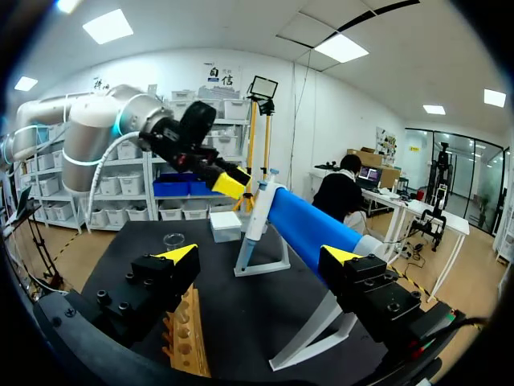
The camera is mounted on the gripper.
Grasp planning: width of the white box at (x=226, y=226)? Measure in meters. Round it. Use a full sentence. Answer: In reality, the white box at (x=226, y=226) is 0.11m wide.
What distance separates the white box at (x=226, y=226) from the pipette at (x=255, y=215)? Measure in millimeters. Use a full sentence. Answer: The distance of the white box at (x=226, y=226) from the pipette at (x=255, y=215) is about 295mm.
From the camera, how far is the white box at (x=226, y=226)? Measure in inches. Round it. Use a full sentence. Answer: The white box at (x=226, y=226) has a depth from the camera of 23in.
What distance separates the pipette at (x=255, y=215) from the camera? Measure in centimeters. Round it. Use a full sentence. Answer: In this image, the depth of the pipette at (x=255, y=215) is roughly 32cm.
